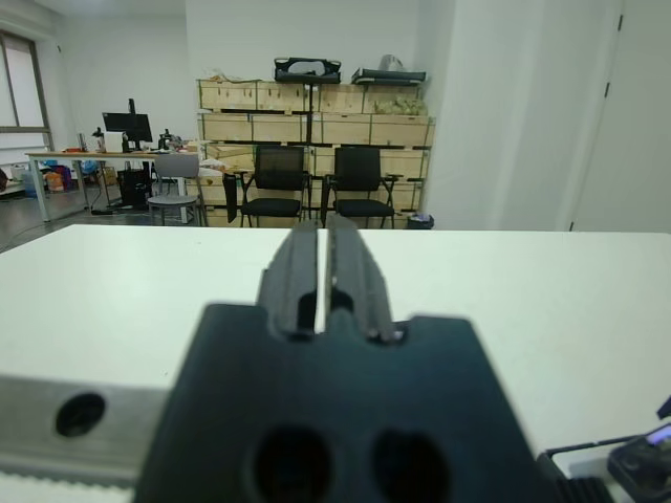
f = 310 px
> From the camera, how far is the spot at x=30, y=71 (meters)? Answer in JSON.
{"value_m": 4.10}
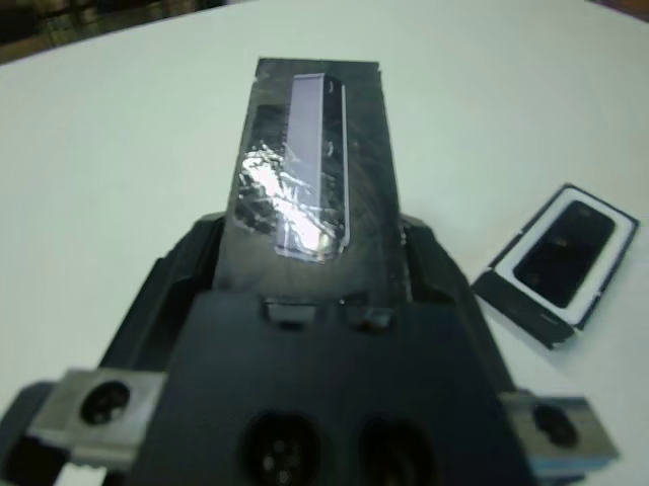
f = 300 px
> From the camera, how far is the spot at x=621, y=308 (meters)? Answer in JSON.
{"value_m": 0.17}
